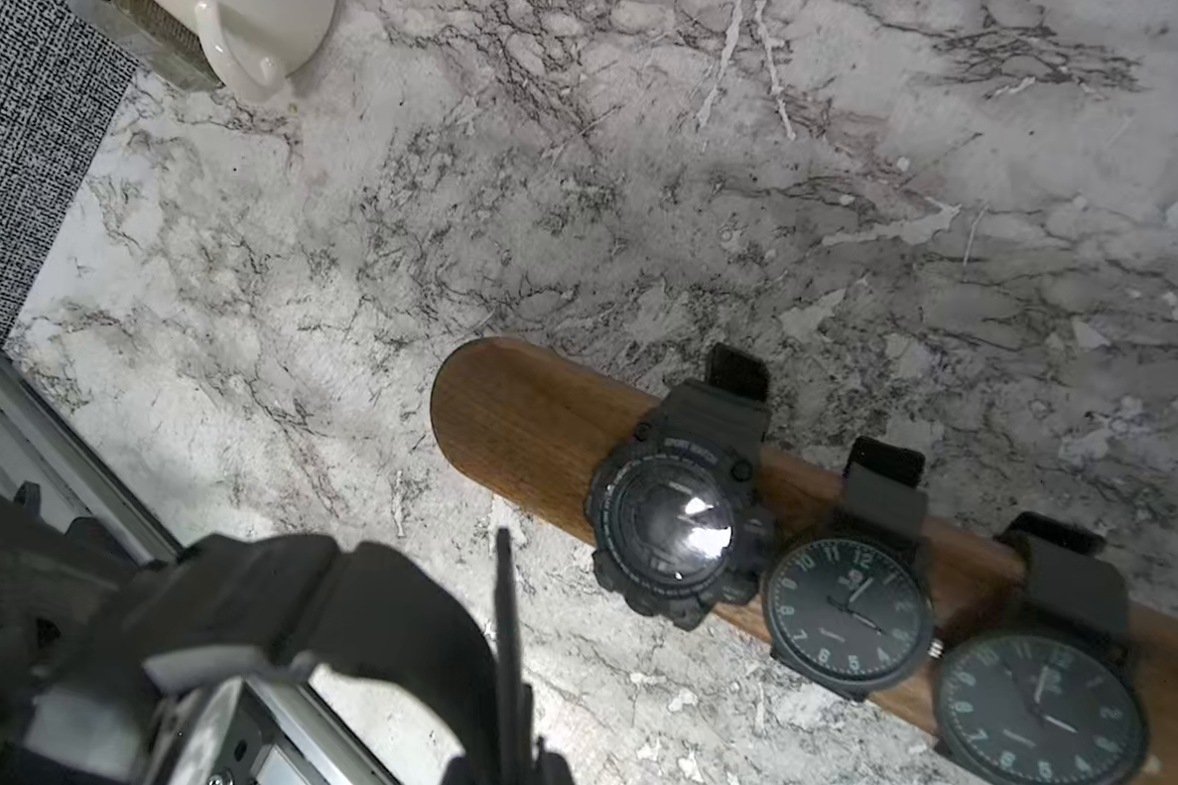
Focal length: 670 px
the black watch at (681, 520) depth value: 0.190 meters
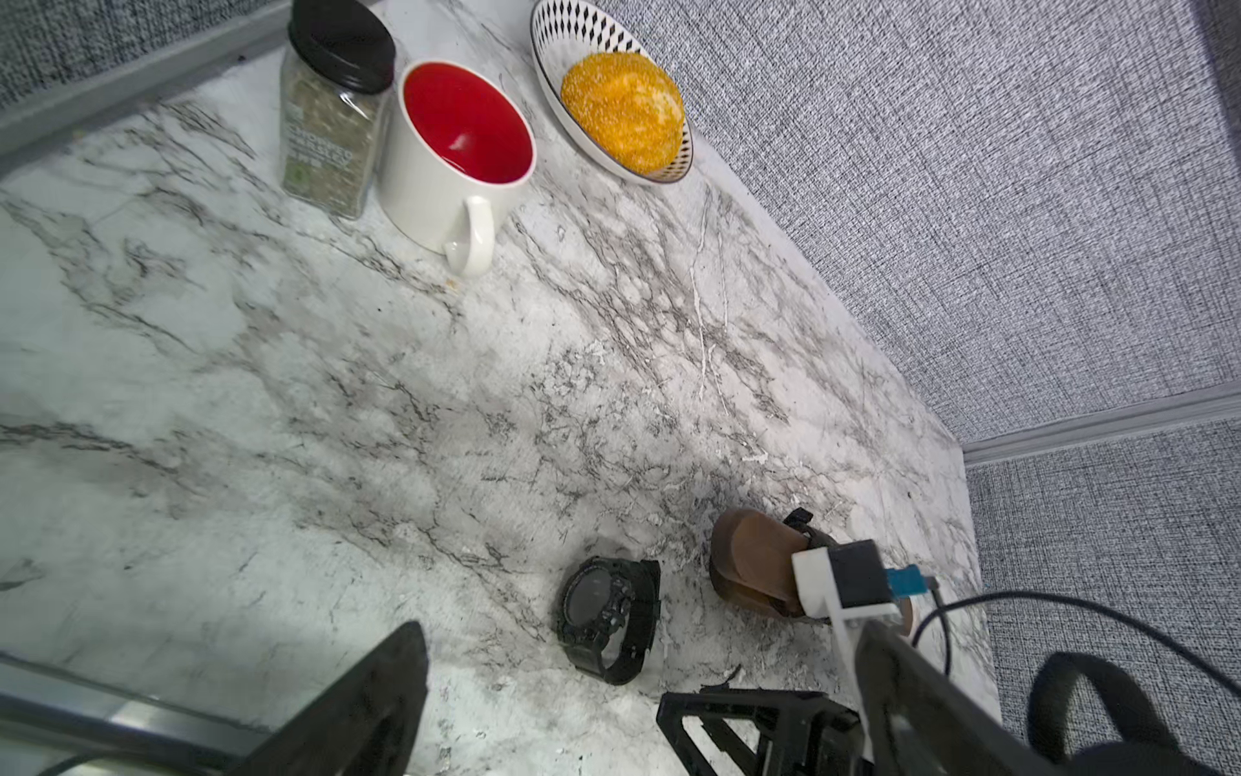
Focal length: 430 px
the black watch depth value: 0.264 meters
